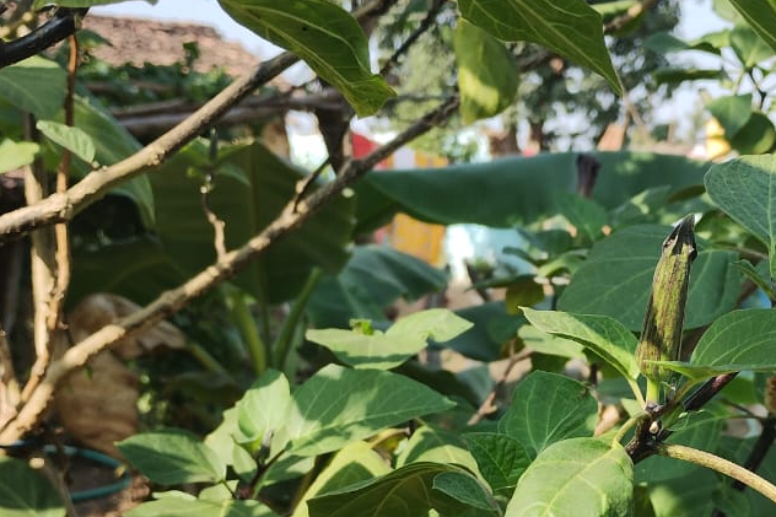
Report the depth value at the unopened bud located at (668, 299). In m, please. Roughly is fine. About 0.45 m.
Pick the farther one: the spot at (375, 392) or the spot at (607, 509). The spot at (375, 392), it's more distant.
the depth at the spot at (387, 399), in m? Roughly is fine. Looks like 0.66 m.
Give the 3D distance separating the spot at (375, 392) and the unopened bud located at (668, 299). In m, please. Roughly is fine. Just about 0.25 m.
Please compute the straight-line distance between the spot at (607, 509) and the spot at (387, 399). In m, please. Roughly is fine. Around 0.27 m.
